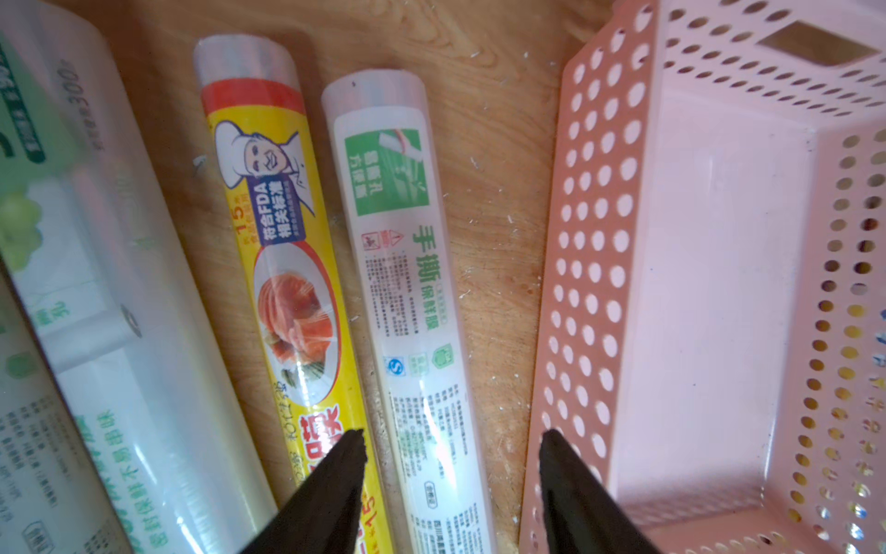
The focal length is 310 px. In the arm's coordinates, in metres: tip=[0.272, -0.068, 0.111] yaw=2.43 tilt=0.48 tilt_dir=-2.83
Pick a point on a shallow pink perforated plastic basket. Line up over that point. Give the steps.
Shallow pink perforated plastic basket: at (712, 360)
Spot straight below the gripper: (415, 373)
Offset right in the picture ≈ 0.242 m
Offset up in the picture ≈ -0.028 m, ignoring height (the point only appears above the landing spot because of the viewpoint)
Picture right, in the arm's axes = (cos(yaw), sin(yaw)) = (cos(2.43), sin(2.43)) = (-0.757, 0.653)
Picture up, in the arm's axes = (-sin(yaw), cos(yaw)) = (-0.653, -0.757)
Move = offset right * picture right + offset up * picture up = 0.242 * (-0.757, 0.653) + (-0.028) * (-0.653, -0.757) = (-0.165, 0.179) m
New position = tip + move = (0.272, -0.068) + (-0.165, 0.179) = (0.107, 0.111) m
Length of the move = sqrt((-0.165)^2 + 0.179^2) = 0.243 m
Already lined up (within 0.02 m)? 0.243 >= 0.02, so no
